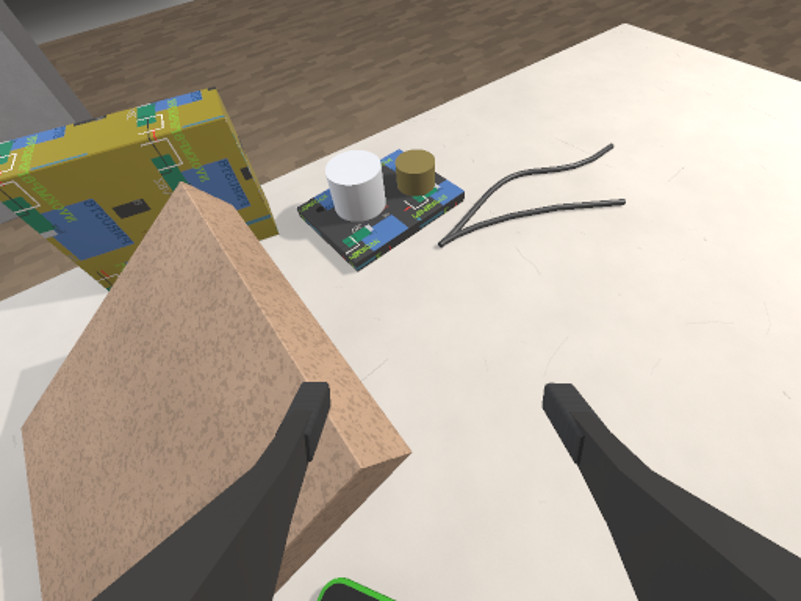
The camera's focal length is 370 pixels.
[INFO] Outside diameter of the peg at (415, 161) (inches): 1.4
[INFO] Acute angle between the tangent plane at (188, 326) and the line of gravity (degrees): 57
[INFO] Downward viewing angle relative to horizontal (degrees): 55
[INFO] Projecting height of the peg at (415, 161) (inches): 0.9
